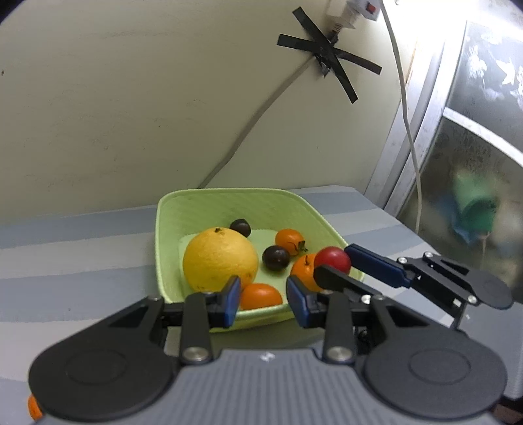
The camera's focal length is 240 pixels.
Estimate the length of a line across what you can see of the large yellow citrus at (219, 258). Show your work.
Physical size ≈ 6.3 cm
Edges: (182, 265), (256, 252)
Size in pixels = √((256 − 182)² + (265 − 252)²) = 75 px
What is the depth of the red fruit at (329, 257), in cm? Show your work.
Physical size ≈ 2.7 cm
Edges: (315, 255), (350, 261)
Size in pixels = √((350 − 315)² + (261 − 255)²) = 36 px
Depth = focal length × physical size / size in pixels = 240 × 2.7 / 36 = 18.0 cm
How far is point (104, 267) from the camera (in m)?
0.211
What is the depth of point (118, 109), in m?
0.229
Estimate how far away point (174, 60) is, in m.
0.227
